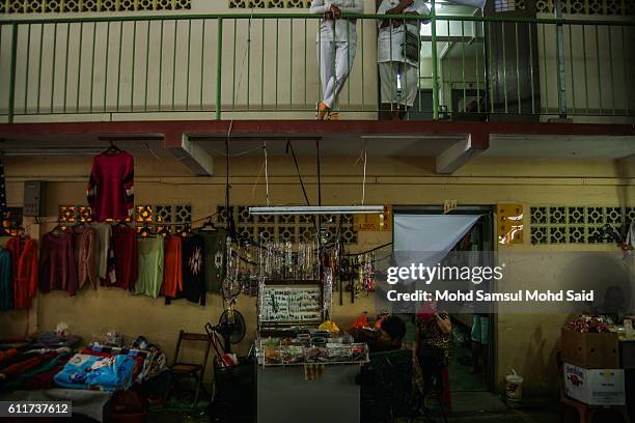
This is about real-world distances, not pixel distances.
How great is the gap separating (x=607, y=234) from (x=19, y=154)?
8.96m

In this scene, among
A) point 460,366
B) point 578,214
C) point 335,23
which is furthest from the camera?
point 460,366

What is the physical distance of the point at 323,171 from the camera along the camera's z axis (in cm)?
729

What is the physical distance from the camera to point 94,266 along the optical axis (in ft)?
23.1

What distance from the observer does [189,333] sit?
710 centimetres

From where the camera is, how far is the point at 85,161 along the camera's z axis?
732 centimetres

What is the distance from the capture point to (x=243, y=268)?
679 cm

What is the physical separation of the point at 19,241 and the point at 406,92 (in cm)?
601

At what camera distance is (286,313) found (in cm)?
626

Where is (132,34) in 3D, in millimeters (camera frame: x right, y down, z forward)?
(-2899, -2769, 7438)

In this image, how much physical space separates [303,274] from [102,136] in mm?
3135

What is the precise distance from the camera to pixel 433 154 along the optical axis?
7207mm

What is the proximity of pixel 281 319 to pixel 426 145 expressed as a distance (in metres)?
3.08

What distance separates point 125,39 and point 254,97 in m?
2.24

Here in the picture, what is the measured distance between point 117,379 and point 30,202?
10.9 ft

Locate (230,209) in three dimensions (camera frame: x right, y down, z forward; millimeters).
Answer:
(-1319, -24, 7234)

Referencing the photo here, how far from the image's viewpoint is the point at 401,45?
6.52m

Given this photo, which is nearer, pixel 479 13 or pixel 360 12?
pixel 360 12

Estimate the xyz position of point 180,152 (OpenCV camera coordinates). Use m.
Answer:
(-1.75, -0.75, 6.04)

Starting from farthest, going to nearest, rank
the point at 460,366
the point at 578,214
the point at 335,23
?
the point at 460,366, the point at 578,214, the point at 335,23

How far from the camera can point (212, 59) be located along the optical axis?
736cm

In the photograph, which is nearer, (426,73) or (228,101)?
(228,101)
